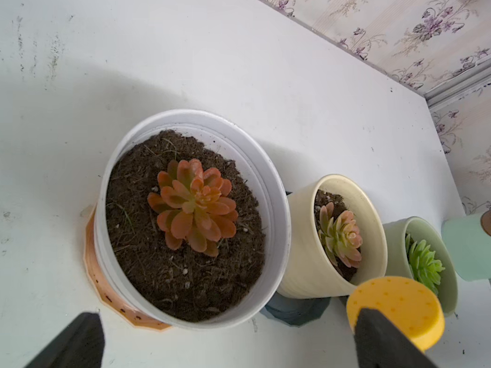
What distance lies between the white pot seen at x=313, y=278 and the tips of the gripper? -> 8.1 in
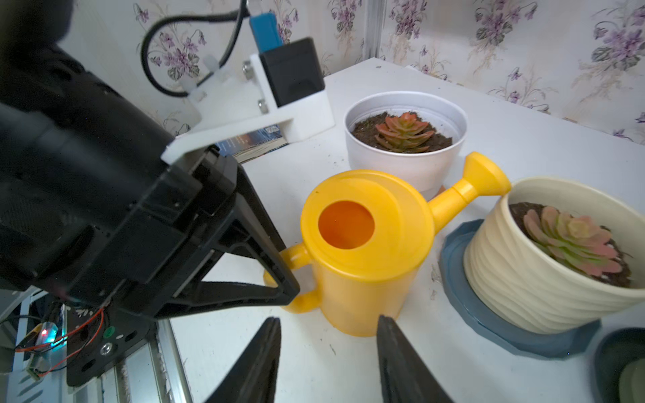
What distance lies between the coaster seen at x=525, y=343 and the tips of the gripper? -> 8.7 in
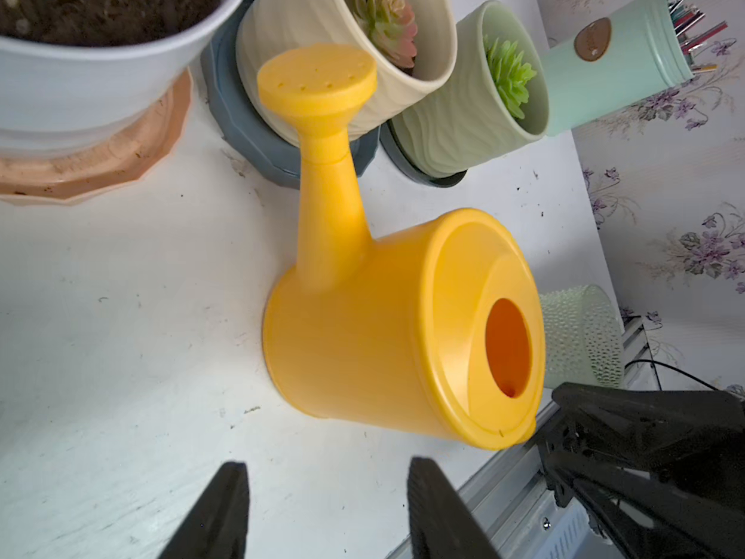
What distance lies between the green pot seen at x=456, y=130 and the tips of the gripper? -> 10.2 in
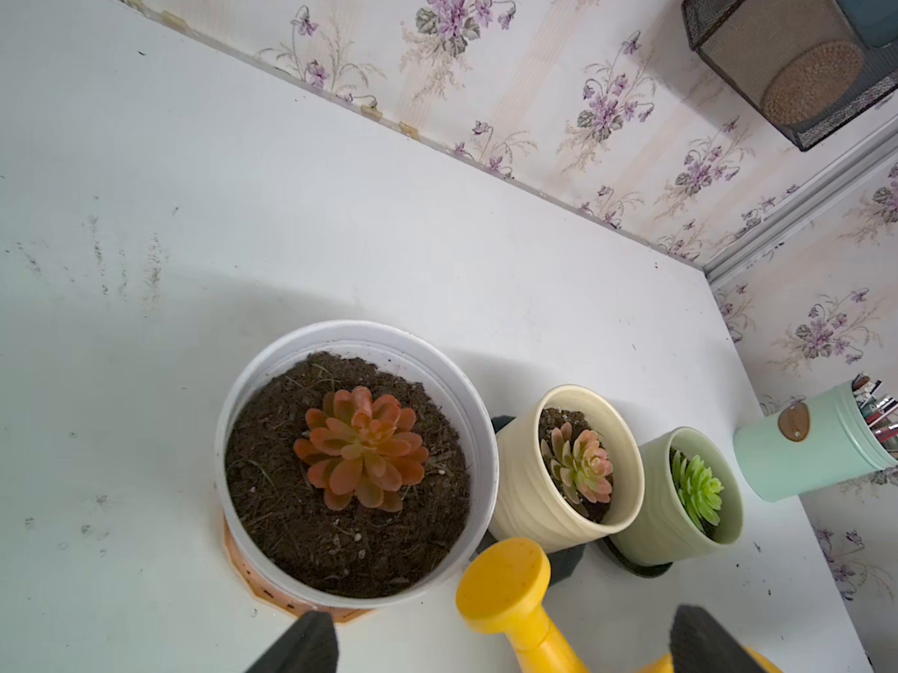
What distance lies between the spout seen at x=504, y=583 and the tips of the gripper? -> 3.7 in
